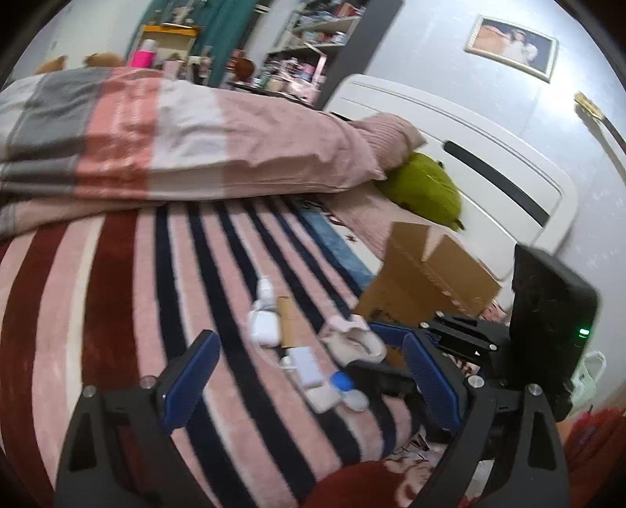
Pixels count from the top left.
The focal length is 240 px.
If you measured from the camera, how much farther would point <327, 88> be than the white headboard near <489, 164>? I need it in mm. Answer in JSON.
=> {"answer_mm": 587}
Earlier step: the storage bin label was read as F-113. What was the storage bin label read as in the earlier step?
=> The storage bin label was read as F-113.
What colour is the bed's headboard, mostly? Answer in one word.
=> White
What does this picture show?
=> A robot gripper is in front of a bed with striped bedding, where a cardboard box and several small items lie.
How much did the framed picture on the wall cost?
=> Can't tell from the photo.
